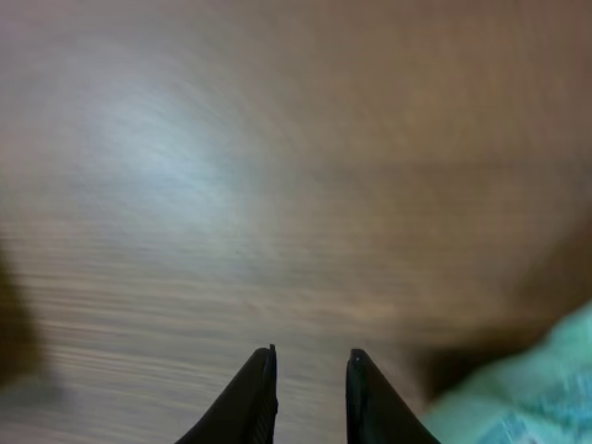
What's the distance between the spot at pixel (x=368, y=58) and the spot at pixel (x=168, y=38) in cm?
~7.8 centimetres
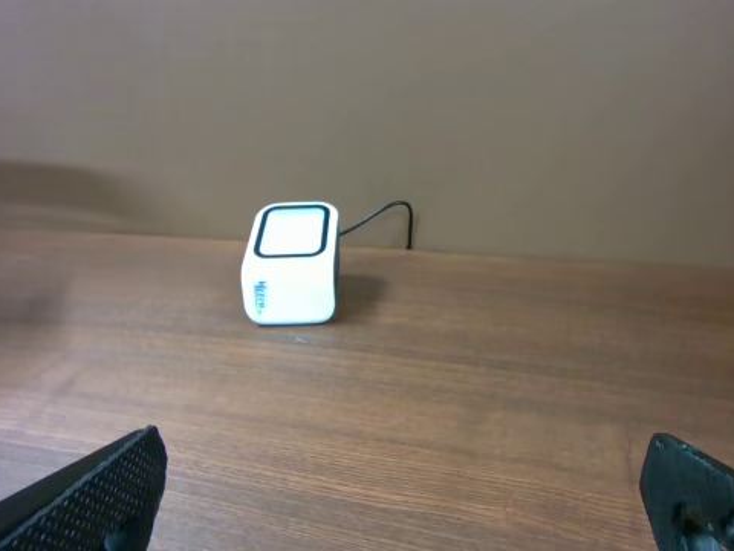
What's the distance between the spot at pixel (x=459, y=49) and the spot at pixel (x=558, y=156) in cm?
~16.0 centimetres
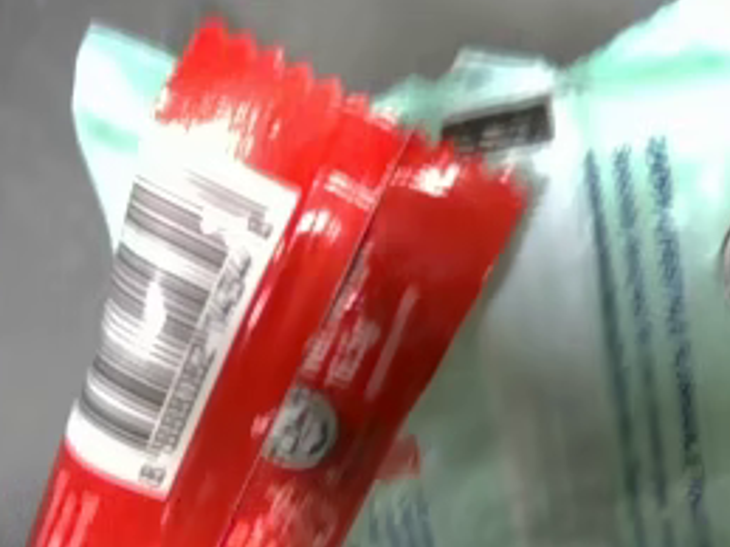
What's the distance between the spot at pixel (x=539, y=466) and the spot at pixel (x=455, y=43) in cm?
~5.3 centimetres
